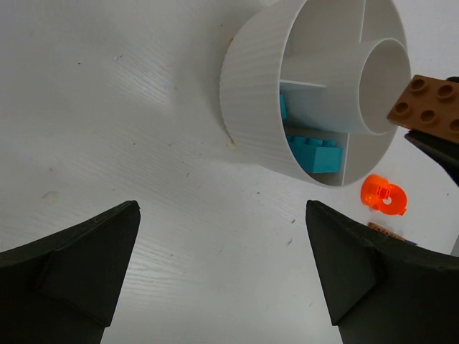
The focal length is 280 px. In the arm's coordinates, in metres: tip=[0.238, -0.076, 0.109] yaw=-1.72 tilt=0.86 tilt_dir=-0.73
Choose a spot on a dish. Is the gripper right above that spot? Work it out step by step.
Dish: pixel (251, 107)
Spot straight below the gripper: (157, 175)
Gap right in the image: about 0.047 m
Gap up in the image: about 0.053 m
Image right, in the arm's axes = (cos(yaw), sin(yaw)) = (cos(-1.72), sin(-1.72)) = (-0.149, -0.989)
Image up, in the arm's axes = (-sin(yaw), cos(yaw)) = (0.989, -0.149)
Move = gap right * image right + gap up * image up = 0.047 * (-0.149, -0.989) + 0.053 * (0.989, -0.149) = (0.045, -0.054) m
Goal = tip + move = (0.238, -0.076) + (0.045, -0.054) = (0.283, -0.130) m
Distance to move = sqrt(0.045^2 + (-0.054)^2) = 0.070 m
Lined up (within 0.02 m)? 0.070 >= 0.02, so no
